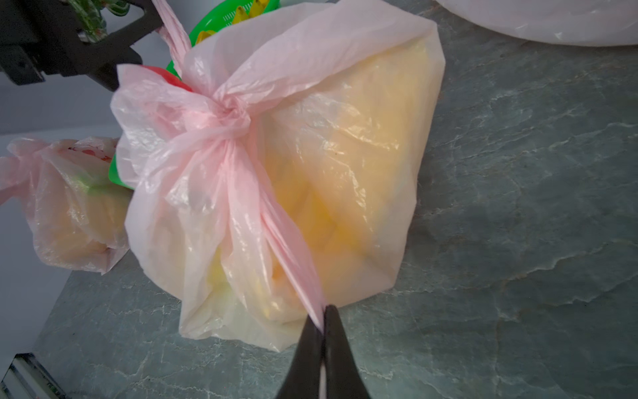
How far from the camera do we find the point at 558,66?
20.0 cm

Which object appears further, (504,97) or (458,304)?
(504,97)

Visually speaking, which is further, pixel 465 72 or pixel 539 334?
pixel 465 72

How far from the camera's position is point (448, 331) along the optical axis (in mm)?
166

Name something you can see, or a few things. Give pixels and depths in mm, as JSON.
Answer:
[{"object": "banana", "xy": [348, 165], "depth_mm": 117}, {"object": "knot", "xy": [229, 115], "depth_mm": 95}]

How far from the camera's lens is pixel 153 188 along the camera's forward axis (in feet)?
0.310

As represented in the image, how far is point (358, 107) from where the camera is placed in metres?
0.114

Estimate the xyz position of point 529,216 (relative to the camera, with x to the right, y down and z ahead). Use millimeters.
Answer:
(159, 16, 170)

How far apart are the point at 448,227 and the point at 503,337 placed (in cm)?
7.7

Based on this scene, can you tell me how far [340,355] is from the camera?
6.6 centimetres

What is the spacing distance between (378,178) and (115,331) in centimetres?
47.9

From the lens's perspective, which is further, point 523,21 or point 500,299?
point 523,21

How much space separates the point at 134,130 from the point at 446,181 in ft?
0.754

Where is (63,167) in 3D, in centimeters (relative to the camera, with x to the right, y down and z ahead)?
(-40.9, -3.9, 35.4)

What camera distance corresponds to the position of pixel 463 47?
0.837 feet

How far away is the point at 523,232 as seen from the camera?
0.168 m

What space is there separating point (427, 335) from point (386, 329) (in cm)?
3.0

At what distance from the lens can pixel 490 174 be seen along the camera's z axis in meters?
0.193
